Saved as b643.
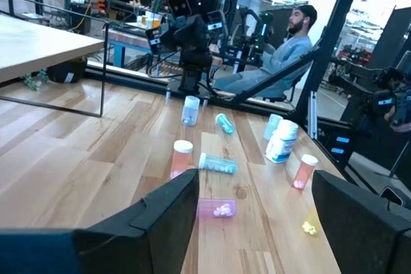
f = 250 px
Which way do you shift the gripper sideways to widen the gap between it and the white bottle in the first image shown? left
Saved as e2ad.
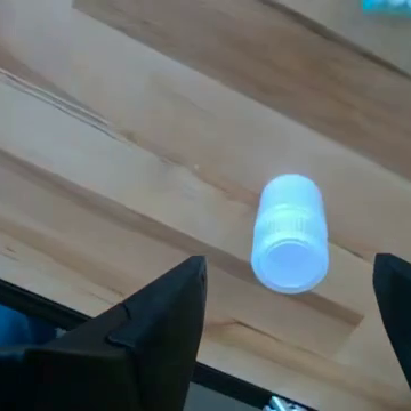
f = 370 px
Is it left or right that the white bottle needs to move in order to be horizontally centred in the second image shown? left
